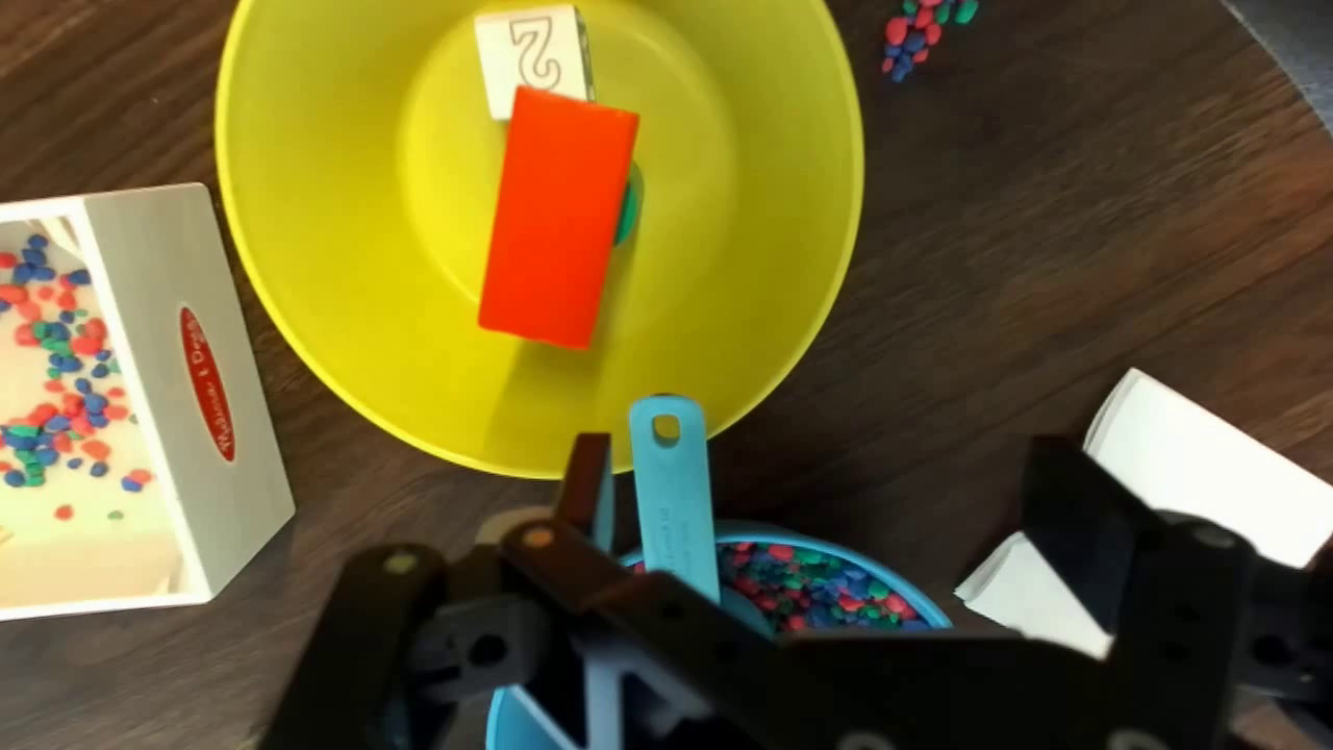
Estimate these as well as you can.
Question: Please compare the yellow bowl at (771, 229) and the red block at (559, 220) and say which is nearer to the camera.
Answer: the red block

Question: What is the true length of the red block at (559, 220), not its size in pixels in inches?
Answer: 2.3 in

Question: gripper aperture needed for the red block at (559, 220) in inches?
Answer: 1.1 in

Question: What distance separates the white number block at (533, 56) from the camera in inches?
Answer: 9.0 in

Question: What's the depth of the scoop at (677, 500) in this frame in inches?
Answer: 8.9 in

